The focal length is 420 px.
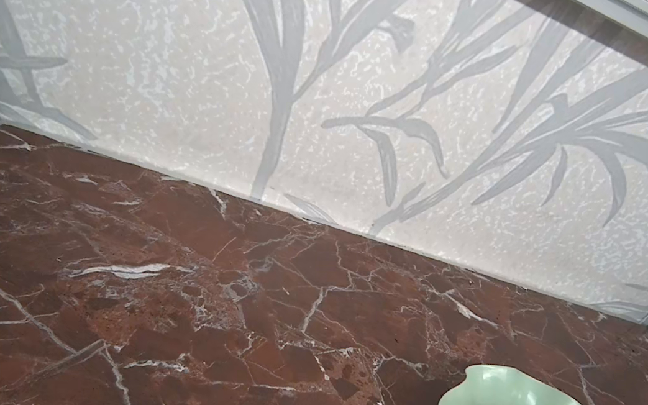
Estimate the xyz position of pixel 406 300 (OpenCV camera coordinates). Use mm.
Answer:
(111, 129, 579)

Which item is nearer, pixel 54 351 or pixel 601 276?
pixel 54 351

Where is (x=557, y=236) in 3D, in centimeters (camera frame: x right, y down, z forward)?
(39.8, 5.8, 74.8)

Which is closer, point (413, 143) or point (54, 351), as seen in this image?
point (54, 351)

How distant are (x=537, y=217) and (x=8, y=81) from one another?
2.671ft

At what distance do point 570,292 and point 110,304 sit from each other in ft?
2.623

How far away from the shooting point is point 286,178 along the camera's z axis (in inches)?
25.45

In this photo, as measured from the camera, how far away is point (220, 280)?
1.534 ft

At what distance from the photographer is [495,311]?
64.7 centimetres

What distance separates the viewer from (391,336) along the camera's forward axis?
512 mm

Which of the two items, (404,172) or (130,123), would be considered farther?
(404,172)

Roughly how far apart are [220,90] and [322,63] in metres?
0.142

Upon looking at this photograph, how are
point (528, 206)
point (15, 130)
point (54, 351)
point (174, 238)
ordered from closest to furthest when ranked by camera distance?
point (54, 351), point (174, 238), point (15, 130), point (528, 206)

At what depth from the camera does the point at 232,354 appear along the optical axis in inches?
15.69

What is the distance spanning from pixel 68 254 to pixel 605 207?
2.597 feet

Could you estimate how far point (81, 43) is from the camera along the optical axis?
52.5 cm

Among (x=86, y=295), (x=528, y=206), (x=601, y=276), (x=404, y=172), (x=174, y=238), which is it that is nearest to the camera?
(x=86, y=295)

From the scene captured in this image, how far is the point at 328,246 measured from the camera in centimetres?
60.4

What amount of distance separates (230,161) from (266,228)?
119 mm

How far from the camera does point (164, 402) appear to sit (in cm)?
33.5

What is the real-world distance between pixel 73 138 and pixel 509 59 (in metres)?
0.612

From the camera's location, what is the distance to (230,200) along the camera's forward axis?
1.946ft

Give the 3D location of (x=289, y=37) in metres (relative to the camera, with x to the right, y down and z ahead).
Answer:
(-0.046, -0.195, 0.548)
